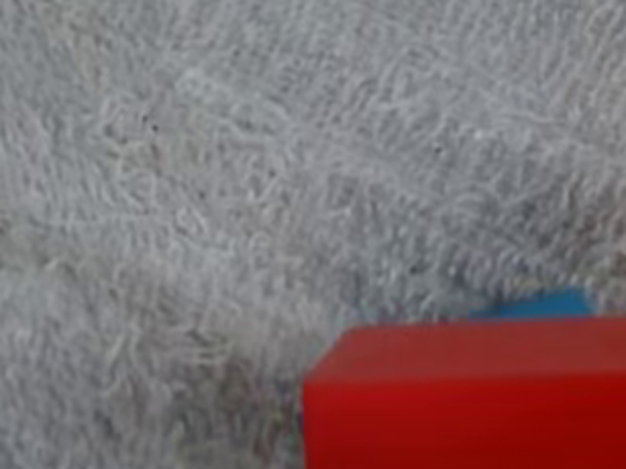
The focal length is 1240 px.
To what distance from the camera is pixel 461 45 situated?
251mm

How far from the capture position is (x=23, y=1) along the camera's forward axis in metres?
0.276

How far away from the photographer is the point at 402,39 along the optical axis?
0.253 metres

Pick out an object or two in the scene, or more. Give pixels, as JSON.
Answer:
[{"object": "blue cube", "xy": [541, 306]}]

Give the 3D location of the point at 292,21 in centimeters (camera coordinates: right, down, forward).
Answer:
(-0.4, -4.4, 25.6)

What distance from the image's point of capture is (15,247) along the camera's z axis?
27.7 centimetres

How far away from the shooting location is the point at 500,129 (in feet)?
0.825

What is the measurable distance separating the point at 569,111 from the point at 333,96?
1.92 inches

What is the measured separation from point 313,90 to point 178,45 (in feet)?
0.096

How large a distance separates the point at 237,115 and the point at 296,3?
0.026 meters

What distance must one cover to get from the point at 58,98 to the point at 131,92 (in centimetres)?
1.6

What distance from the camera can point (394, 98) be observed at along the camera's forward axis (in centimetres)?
25.5

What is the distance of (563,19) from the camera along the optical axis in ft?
0.808

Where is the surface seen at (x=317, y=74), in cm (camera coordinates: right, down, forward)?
(0.1, -3.3, 25.7)

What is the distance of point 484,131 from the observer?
25.2 centimetres
